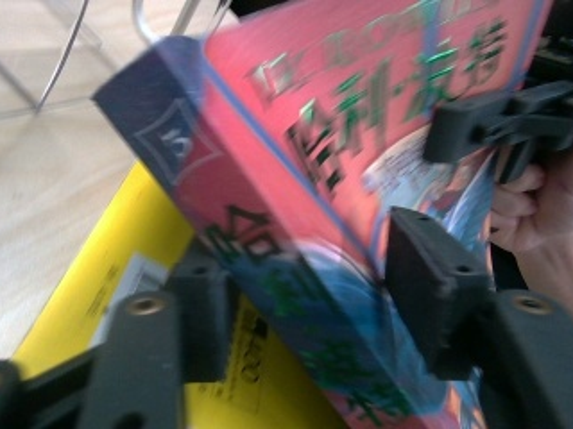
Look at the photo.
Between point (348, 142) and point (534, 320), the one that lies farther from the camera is point (348, 142).
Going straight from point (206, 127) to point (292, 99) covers 0.03 meters.
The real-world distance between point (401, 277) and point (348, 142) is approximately 0.05 meters.
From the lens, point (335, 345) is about 0.11 meters away.
